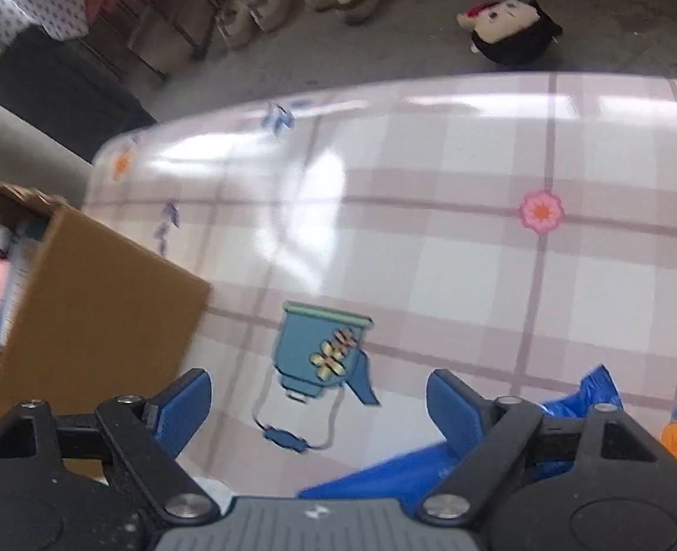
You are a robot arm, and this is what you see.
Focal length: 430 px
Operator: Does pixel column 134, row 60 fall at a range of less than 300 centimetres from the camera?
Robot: yes
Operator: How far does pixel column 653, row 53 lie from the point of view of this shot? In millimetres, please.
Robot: Roughly 596 millimetres.
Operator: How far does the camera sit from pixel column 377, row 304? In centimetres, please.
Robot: The depth is 21.5 centimetres.
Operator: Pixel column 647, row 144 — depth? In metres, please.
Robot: Around 0.176 metres.
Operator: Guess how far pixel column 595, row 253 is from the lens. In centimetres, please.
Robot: 17.4 centimetres.
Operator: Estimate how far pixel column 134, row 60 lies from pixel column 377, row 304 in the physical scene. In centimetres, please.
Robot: Approximately 152.6 centimetres.
